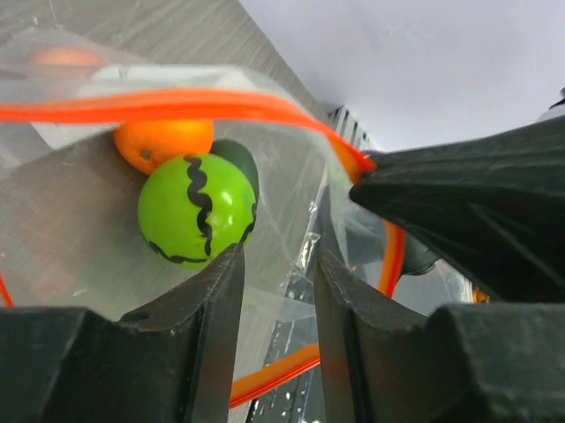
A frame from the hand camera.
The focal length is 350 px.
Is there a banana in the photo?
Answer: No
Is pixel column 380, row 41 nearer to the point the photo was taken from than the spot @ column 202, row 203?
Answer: no
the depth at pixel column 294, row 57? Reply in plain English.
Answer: Close to 60.5cm.
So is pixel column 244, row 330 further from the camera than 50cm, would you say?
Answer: no
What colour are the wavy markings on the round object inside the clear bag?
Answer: Black
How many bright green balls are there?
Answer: One
